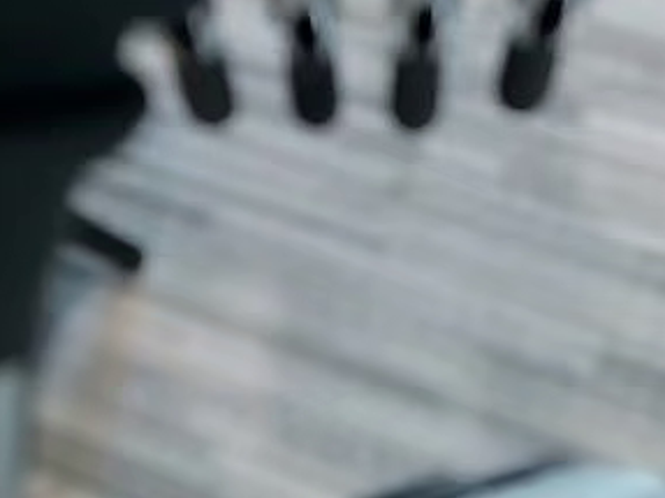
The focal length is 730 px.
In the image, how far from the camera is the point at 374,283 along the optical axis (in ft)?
2.043

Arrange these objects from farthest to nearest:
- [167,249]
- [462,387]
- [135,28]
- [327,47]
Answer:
[167,249], [462,387], [327,47], [135,28]

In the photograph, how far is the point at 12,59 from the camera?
64 mm

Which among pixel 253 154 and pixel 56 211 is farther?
pixel 253 154

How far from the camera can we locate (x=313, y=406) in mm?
598

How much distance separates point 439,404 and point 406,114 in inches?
17.59

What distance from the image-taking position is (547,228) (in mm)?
614

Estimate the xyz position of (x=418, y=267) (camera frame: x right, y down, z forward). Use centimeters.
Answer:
(7.4, 1.6, 62.1)

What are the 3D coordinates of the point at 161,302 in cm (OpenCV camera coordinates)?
(-14.8, 4.6, 64.9)

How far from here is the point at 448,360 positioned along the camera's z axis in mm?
591

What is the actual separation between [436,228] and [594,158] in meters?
0.153

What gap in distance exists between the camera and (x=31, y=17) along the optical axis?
0.063m

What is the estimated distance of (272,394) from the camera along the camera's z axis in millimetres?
606

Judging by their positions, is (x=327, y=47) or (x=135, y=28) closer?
(x=135, y=28)

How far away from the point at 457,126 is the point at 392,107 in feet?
1.658

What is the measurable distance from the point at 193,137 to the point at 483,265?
296 millimetres

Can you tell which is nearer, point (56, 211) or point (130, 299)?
point (56, 211)

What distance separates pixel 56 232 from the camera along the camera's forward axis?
0.081m

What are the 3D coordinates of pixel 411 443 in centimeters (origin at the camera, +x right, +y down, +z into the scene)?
(6.3, 15.3, 57.6)

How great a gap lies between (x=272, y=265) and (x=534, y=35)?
0.511 meters

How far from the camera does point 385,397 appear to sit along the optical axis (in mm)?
590

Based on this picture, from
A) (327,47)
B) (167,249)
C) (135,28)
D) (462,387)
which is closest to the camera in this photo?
(135,28)

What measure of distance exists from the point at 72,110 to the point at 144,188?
63.6 cm
